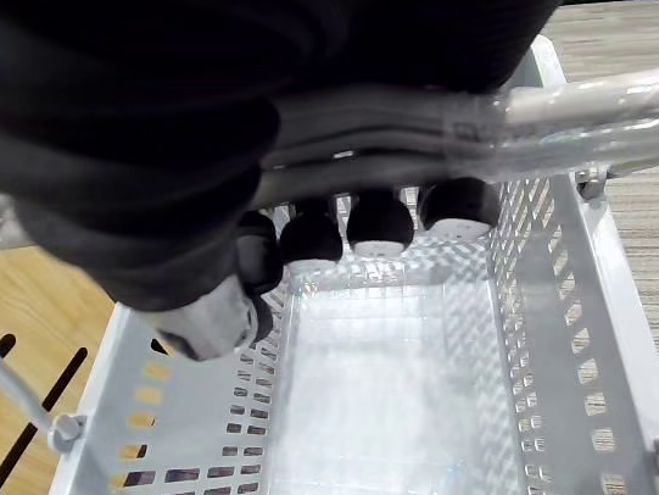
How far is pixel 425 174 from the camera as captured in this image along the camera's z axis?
92 millimetres

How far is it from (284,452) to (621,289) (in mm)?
287

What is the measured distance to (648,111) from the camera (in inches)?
2.97

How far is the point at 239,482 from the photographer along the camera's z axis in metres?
0.280

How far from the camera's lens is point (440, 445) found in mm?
308

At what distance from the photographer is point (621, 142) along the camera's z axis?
0.080 meters

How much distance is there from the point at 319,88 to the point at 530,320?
0.246 meters

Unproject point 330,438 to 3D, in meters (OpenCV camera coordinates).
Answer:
(0.001, 0.171, 0.327)

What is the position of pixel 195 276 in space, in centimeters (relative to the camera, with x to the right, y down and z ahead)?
(-2.6, 0.6, 7.0)

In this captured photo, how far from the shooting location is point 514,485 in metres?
0.279

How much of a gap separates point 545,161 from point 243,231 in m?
0.074

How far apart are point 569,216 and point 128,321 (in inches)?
9.37

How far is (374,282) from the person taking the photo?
0.395m

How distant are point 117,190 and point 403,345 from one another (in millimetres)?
338

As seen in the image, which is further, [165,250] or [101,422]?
[101,422]

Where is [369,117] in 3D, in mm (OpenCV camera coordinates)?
(8, -27, 77)

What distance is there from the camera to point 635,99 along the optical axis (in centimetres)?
7.5

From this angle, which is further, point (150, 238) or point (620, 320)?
point (620, 320)

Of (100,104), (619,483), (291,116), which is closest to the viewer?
(100,104)

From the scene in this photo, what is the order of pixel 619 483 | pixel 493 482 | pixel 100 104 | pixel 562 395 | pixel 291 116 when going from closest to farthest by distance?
pixel 100 104 < pixel 291 116 < pixel 619 483 < pixel 562 395 < pixel 493 482

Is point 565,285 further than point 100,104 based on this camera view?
Yes

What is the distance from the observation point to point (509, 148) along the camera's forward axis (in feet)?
0.268

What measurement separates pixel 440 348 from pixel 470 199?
0.937 ft
